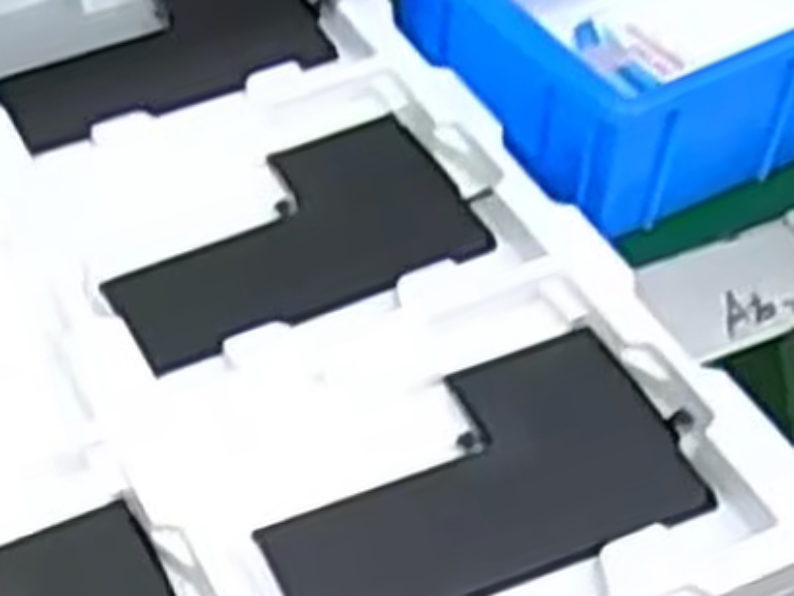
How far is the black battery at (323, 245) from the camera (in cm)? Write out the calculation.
Opposite edges: (110, 307), (447, 178)
Physical span ≈ 10.2 cm
Span in the image = √((447 - 110)² + (307 - 178)²) = 361 px
Focal length ≈ 1460 px
Depth = focal length × physical span / span in the image = 1460 × 10.2 / 361 = 41.3 cm
